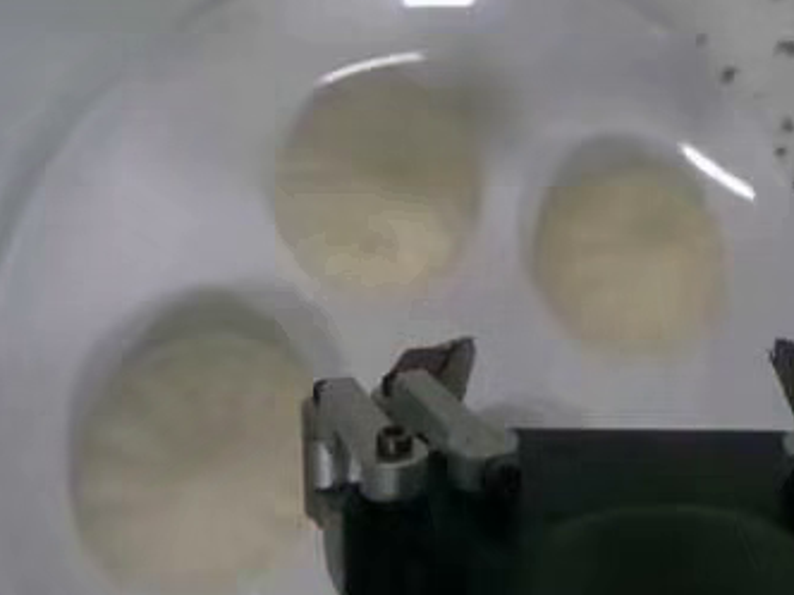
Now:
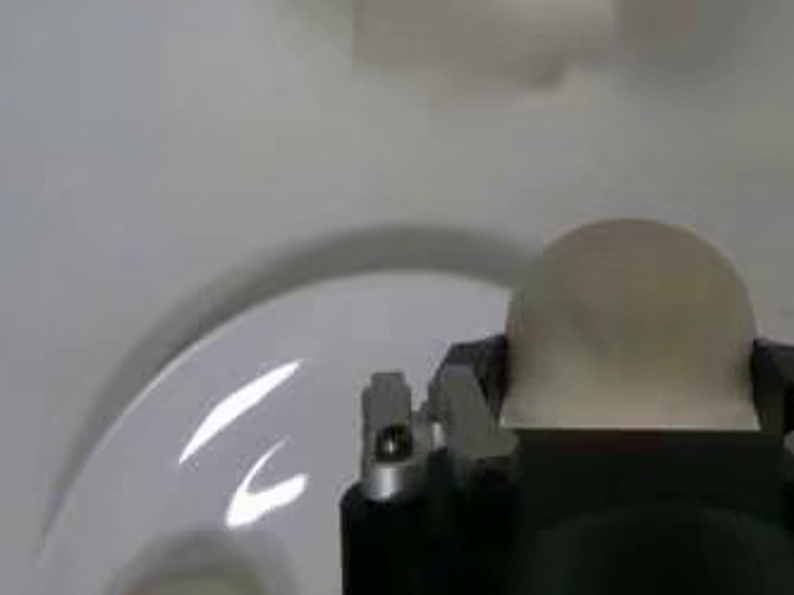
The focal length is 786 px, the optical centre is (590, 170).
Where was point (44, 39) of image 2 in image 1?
out of view
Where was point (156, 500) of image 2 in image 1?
[145, 206]
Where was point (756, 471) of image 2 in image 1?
on the gripper
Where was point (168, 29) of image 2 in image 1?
out of view
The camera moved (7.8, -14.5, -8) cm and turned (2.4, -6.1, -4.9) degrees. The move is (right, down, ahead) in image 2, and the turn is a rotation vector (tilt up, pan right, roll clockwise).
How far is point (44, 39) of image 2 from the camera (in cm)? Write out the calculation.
Match in image 1: out of view, so can't triangulate
Depth by eye ≈ 39.8 cm
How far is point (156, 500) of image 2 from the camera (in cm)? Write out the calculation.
Match in image 1: (145, 206)
Lens distortion: small
Corrected for the turn = (145, 206) rotated by (-2.4, 6.1, 4.9) degrees = (246, 204)
Disparity in y = 204 - 500 = -296 px
Pixels from centre = 204 - 170 = 34 px
Depth = (focal length × move down - pixels from centre × move ahead) / disparity = (786 × (-14.5) - 34 × (-8)) / (-296) = (-11397 - (-272)) / (-296) = -11125 / (-296) = 37.6 cm
